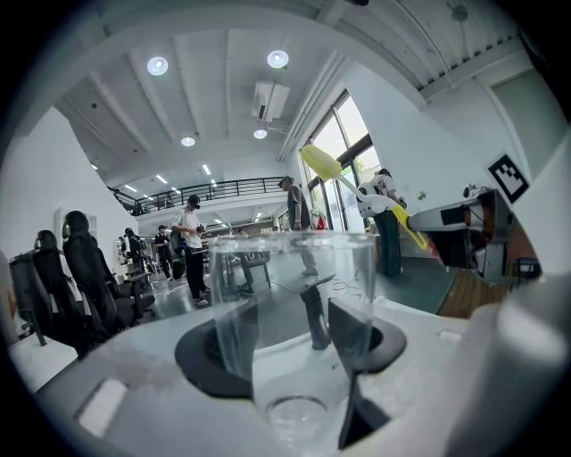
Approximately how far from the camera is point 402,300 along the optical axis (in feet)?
3.132

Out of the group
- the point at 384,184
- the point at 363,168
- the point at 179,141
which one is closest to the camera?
the point at 384,184

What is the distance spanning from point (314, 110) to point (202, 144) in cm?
490.1

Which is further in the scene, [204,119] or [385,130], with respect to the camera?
[204,119]

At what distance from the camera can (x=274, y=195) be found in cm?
596.9

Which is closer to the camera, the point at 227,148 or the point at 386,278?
the point at 386,278

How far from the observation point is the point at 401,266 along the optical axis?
1.664 metres

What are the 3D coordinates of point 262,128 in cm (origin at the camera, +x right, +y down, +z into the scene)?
(-107.2, -424.1, 459.3)

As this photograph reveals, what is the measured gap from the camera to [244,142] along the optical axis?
5435 mm

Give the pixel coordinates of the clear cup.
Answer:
(294, 269)

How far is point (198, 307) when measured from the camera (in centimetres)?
147.1

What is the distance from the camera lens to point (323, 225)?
174.89 inches

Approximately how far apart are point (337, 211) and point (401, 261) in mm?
2600

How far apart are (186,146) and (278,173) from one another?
14.724 feet

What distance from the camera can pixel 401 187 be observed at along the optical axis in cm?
190.2

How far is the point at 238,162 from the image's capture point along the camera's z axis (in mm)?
5601

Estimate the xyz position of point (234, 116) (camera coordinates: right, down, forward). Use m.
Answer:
(-2.105, -4.451, 3.985)

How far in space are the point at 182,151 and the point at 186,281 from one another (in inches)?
222.01
